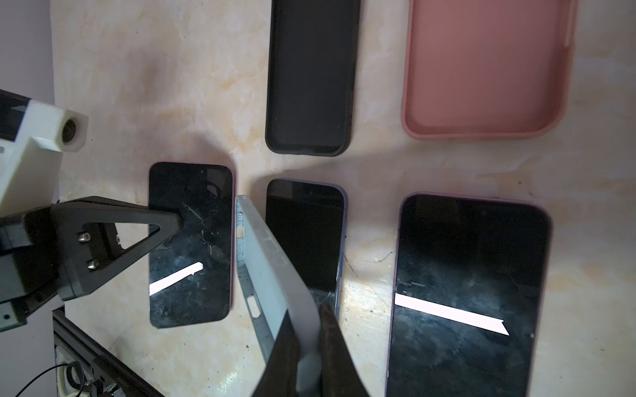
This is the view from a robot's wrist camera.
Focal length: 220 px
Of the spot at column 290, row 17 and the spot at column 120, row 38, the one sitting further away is the spot at column 120, row 38.
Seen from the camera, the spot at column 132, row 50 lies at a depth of 0.30 m.
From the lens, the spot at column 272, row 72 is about 0.19 m away.
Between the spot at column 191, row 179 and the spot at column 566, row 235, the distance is 0.26 m.
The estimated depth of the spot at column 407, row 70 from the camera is 0.14 m.
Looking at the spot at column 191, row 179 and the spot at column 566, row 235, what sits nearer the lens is the spot at column 566, row 235.
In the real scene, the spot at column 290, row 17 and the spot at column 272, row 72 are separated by 0.04 m, point to point.
